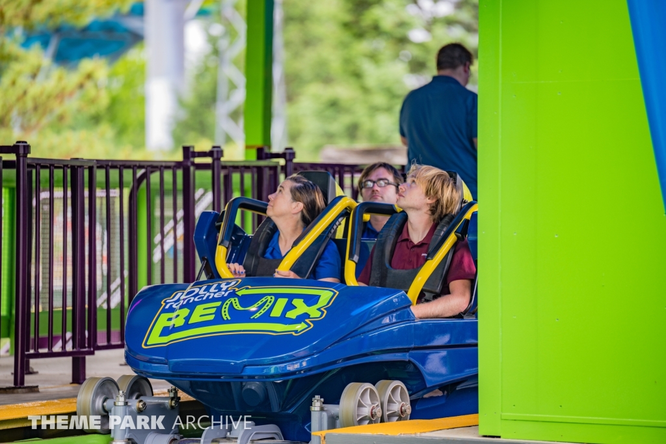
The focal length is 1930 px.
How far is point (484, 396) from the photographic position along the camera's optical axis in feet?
21.7

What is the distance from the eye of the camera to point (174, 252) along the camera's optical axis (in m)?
13.3

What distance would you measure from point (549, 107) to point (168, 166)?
669cm

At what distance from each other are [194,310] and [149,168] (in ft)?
14.5

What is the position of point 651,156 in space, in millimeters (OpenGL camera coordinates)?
(1049, 215, -6371)

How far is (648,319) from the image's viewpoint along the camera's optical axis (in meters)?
6.31

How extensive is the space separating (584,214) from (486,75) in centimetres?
61

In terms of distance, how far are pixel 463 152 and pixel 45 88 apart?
33.6m

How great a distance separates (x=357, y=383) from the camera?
8.12m

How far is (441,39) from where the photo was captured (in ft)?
184

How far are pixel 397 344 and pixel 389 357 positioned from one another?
6cm

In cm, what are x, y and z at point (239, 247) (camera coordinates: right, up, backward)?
(-51, -14, -1048)

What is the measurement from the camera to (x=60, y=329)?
12156mm

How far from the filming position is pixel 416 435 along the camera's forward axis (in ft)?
22.1

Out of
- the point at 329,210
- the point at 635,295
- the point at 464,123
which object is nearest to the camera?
the point at 635,295

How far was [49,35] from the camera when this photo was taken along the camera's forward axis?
48937 millimetres

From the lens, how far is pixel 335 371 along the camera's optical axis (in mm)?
8219

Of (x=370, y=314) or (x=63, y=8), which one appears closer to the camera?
(x=370, y=314)

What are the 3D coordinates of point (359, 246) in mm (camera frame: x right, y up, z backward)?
(136, -123, -9719)

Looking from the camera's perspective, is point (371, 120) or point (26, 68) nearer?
point (26, 68)

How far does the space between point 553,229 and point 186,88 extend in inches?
2326

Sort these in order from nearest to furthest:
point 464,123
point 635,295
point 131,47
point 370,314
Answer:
1. point 635,295
2. point 370,314
3. point 464,123
4. point 131,47

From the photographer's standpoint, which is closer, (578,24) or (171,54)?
(578,24)
